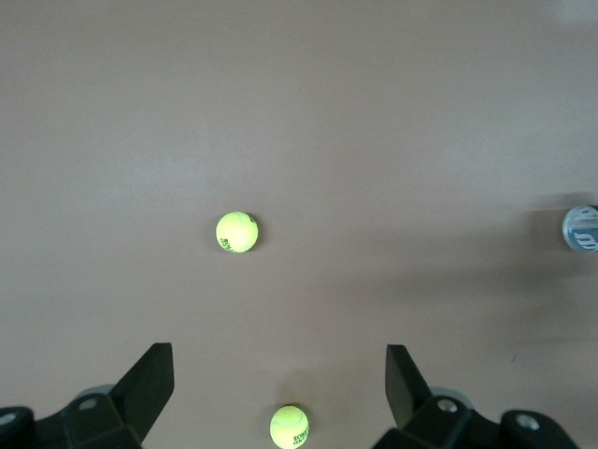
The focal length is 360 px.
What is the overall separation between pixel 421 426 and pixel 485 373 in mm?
665

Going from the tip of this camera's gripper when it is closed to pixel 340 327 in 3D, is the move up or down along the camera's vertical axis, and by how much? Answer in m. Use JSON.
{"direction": "down", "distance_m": 0.116}

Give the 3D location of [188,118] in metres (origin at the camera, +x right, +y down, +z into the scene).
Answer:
(-0.196, -0.190, 0.621)

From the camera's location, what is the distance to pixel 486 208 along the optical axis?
63.0 cm

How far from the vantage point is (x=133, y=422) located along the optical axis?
0.395 ft

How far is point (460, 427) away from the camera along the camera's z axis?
9.7 centimetres

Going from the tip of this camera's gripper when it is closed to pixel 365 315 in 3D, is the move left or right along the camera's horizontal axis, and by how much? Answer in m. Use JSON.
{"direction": "right", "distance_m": 0.125}

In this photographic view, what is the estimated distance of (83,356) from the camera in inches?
25.97

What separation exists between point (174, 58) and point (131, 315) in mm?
458

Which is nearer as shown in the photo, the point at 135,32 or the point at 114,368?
the point at 135,32

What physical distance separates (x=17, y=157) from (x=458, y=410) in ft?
2.549

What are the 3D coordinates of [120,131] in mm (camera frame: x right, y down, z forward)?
(-315, -168, 624)

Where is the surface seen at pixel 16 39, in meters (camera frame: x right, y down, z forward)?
(-0.485, -0.320, 0.612)

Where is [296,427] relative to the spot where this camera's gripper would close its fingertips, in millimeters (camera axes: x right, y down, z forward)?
(1, 281, 455)

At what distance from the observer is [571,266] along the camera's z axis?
0.638 meters

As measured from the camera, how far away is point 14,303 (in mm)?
651

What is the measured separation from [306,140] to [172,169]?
238mm

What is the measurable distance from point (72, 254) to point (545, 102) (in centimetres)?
86.9

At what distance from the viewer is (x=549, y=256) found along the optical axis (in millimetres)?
637

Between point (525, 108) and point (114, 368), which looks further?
point (114, 368)

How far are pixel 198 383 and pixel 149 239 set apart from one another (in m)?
0.279

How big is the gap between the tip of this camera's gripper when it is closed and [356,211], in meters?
0.489

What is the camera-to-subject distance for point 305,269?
0.642m

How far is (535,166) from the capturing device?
2.046 ft
